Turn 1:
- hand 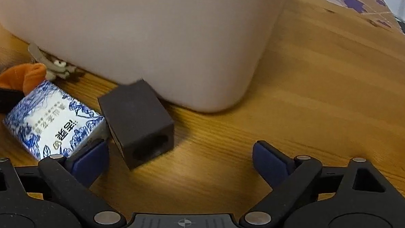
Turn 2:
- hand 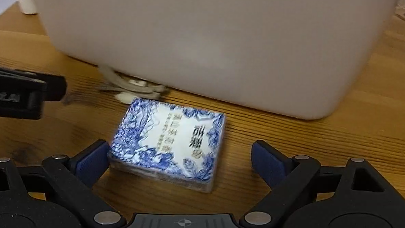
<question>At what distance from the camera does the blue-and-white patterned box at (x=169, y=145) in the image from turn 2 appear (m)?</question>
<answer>Roughly 0.146 m.</answer>
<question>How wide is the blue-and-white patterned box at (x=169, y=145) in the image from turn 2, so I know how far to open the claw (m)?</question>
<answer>Roughly 0.065 m.</answer>
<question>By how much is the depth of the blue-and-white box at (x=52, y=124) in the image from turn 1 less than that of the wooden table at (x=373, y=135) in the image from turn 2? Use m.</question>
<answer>0.022 m.</answer>
